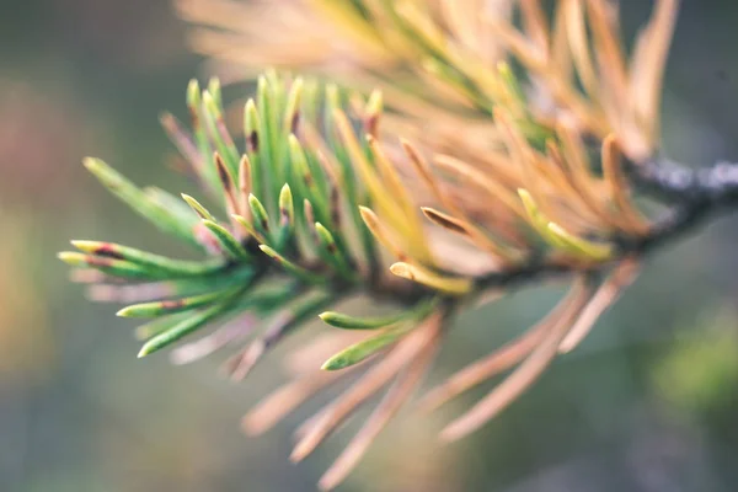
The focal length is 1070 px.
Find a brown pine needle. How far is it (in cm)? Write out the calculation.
Pixel: (496, 359)
Edges: (421, 410), (578, 294)
Size in the image = √((578 − 421)² + (410 − 294)²) = 195 px
Physical size ≈ 2.7 cm
Depth = focal length × physical size / size in the image = 1070 × 2.7 / 195 = 14.8 cm
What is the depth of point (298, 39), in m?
0.182
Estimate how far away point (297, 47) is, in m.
0.182
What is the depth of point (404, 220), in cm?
13.9
